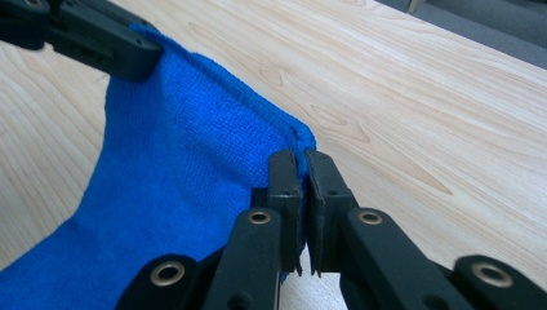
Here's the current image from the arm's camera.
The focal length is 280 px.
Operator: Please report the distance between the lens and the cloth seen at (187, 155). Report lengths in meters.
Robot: 0.135 m.
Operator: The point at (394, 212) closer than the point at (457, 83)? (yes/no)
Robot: Yes.
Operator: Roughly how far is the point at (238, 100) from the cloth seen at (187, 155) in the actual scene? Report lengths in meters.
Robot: 0.042 m.
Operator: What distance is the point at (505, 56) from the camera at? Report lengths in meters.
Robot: 0.287 m.
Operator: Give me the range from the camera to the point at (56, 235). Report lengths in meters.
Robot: 0.193 m.
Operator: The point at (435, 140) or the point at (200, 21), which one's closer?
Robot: The point at (435, 140).
